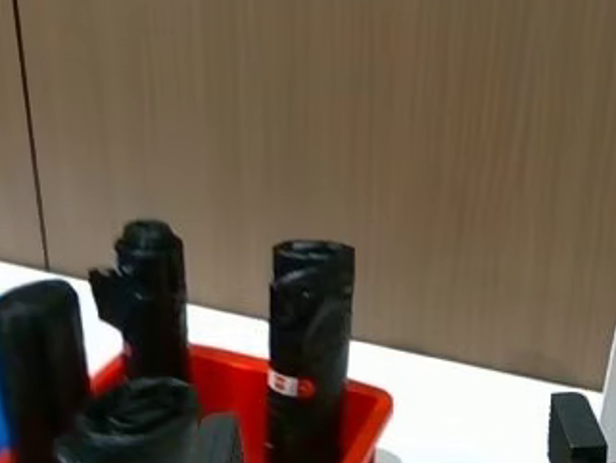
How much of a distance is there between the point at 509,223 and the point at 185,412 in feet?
1.109

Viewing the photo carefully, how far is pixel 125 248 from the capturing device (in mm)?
440

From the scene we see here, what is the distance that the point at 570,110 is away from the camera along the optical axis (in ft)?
1.655

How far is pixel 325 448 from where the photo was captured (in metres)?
0.432

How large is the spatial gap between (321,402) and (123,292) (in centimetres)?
12.7

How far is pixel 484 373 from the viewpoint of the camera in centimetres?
60.1

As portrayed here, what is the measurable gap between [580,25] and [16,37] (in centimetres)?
47.3

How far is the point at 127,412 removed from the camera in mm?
289

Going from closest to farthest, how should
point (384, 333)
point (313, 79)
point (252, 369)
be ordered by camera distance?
point (252, 369), point (313, 79), point (384, 333)

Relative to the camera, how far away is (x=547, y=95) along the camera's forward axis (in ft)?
1.663

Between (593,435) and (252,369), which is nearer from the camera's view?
(593,435)

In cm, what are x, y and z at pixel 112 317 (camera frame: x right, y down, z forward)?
(-11.0, 4.9, 44.6)

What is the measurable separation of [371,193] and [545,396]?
0.205 metres

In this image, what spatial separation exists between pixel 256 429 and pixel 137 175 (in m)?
0.277

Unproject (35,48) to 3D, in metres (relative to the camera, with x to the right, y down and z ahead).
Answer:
(-0.234, -0.159, 0.668)

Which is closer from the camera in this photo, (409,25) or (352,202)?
(409,25)

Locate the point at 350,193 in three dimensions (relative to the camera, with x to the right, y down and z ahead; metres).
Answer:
(0.034, -0.031, 0.598)

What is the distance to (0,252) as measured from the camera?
2.548 ft

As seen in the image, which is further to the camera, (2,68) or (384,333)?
(2,68)

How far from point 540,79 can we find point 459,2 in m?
0.077

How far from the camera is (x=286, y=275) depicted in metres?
0.405

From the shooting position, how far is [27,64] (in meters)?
0.678

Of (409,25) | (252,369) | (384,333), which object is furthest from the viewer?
(384,333)
